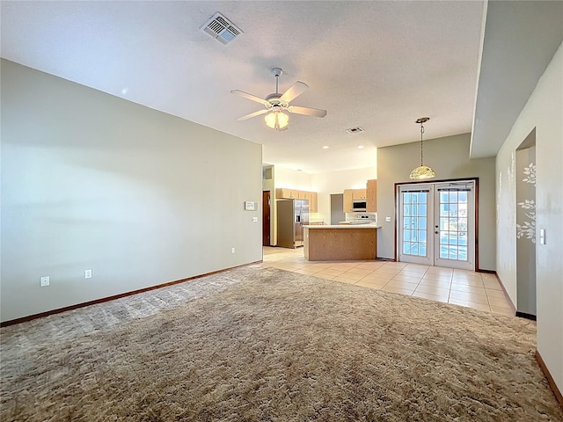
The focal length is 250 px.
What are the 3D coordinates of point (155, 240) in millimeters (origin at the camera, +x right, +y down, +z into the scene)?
(-2166, 506, 4207)

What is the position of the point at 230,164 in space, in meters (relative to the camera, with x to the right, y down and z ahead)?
(-1.15, -1.05, 5.55)

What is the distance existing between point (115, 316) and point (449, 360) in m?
3.67

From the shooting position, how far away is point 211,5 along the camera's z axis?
2062mm

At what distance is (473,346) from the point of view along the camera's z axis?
2.34m

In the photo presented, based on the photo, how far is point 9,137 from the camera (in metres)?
2.85

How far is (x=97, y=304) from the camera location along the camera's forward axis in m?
3.49

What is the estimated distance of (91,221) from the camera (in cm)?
347

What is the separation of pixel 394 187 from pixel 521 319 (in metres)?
3.88

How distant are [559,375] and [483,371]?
0.44m

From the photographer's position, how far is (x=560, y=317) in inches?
66.1

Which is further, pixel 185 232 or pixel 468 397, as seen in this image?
pixel 185 232

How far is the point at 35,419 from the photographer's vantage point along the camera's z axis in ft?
5.05

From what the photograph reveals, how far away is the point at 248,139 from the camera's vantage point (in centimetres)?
586

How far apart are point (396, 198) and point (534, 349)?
4363 millimetres

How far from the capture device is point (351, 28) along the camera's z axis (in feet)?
7.54

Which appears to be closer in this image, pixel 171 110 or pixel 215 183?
pixel 171 110

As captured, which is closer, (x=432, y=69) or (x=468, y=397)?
(x=468, y=397)

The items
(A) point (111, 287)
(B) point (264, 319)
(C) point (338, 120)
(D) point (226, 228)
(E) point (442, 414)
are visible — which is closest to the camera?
(E) point (442, 414)

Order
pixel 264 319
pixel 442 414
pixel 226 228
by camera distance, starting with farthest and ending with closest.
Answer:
pixel 226 228 → pixel 264 319 → pixel 442 414

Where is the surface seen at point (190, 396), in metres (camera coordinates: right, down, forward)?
(-0.64, 1.31, 1.72)

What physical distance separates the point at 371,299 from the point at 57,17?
4732mm

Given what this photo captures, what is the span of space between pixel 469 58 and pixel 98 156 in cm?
489
